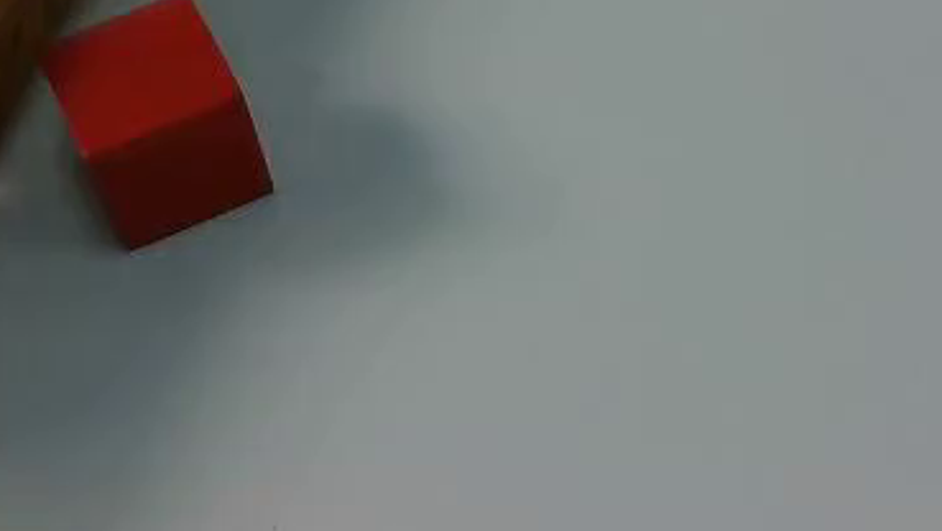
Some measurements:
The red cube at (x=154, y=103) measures 5 cm across.
